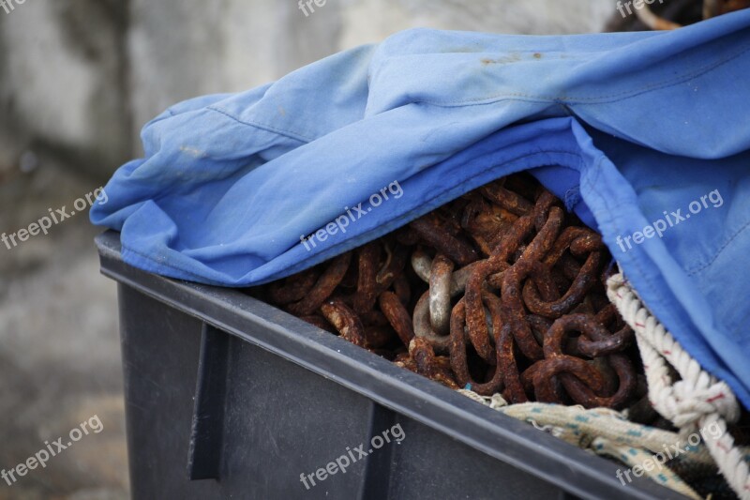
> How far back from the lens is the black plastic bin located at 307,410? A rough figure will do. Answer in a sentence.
It's about 1106 millimetres away.
